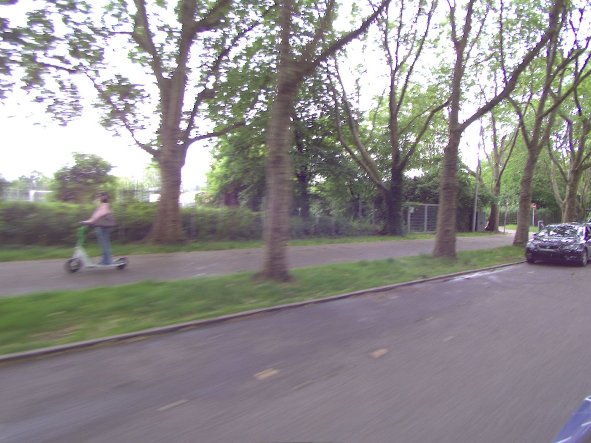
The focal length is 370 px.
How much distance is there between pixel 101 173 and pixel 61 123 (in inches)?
201

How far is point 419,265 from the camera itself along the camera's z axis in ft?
35.5

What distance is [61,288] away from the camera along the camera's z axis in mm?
6642

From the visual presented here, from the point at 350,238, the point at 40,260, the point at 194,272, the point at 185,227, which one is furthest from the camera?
the point at 350,238

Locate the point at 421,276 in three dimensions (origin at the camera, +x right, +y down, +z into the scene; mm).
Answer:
(3216, 1345, 9288)

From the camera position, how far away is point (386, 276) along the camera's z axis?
362 inches

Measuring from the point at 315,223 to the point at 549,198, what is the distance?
4247cm

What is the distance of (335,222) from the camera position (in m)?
22.3

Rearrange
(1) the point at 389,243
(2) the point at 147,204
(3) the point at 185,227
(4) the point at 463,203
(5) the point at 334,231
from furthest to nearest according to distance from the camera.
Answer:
(4) the point at 463,203
(5) the point at 334,231
(1) the point at 389,243
(3) the point at 185,227
(2) the point at 147,204

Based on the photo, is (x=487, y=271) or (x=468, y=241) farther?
(x=468, y=241)

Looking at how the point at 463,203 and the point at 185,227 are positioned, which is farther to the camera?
the point at 463,203

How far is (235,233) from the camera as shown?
54.9 feet

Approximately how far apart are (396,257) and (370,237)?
7.41m

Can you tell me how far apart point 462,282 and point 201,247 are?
8662 mm

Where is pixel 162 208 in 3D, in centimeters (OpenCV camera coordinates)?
(-479, -46, 1334)

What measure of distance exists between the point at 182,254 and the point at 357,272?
5596mm

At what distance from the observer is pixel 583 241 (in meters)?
12.2

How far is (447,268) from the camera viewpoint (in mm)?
10572

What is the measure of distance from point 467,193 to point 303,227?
60.0 feet

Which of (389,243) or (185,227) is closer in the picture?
(185,227)

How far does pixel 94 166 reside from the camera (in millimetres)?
22852

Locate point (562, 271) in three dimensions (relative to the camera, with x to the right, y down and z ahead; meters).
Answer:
(7.92, 1.42, 10.73)

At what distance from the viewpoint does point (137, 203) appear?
545 inches
